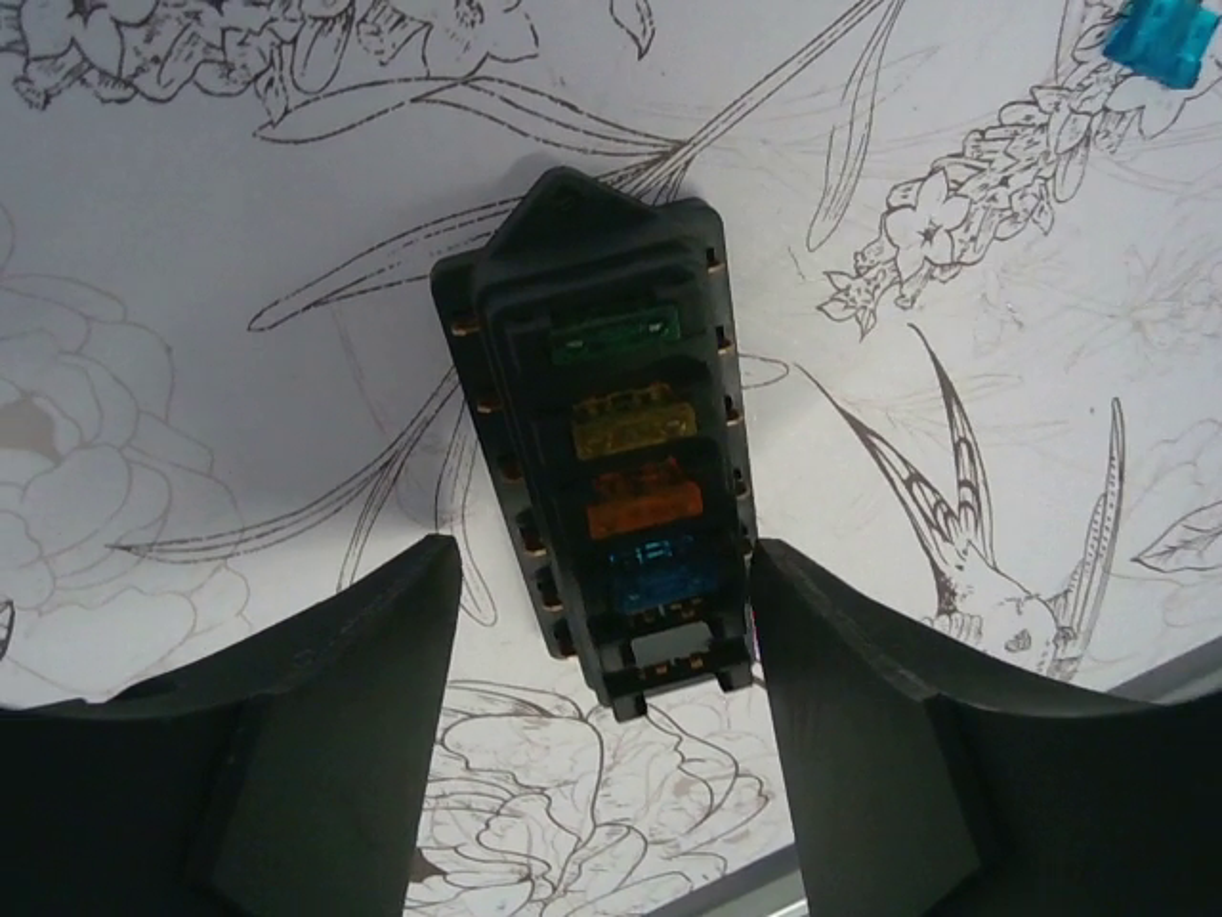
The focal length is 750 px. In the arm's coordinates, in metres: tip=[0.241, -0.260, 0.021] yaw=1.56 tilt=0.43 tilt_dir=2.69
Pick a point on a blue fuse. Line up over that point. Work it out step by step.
Blue fuse: pixel (1159, 39)
Where the gripper would land: (580, 551)
Offset right in the image ~ 0.111 m
Offset up in the image ~ 0.090 m
Image right, in the arm's axes = (cos(yaw), sin(yaw)) = (cos(1.56), sin(1.56)) = (0.011, 1.000)
Image up, in the arm's axes = (-sin(yaw), cos(yaw)) = (-1.000, 0.011)
Move = offset right * image right + offset up * image up = 0.111 * (0.011, 1.000) + 0.090 * (-1.000, 0.011) = (-0.089, 0.112) m
New position = tip + move = (0.241, -0.260) + (-0.089, 0.112) = (0.152, -0.148) m
Distance to move = sqrt((-0.089)**2 + 0.112**2) = 0.143 m
Lined up before the move (within 0.02 m)? 0.143 >= 0.02, so no
